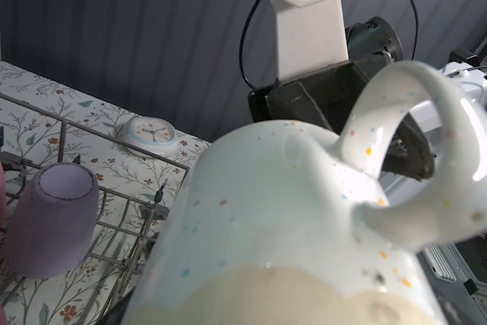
The distance between the camera and the mug near (x=55, y=216) comes out to 261 millimeters.
The longest visible dimension of the mug near (x=55, y=216) is 119 millimeters.
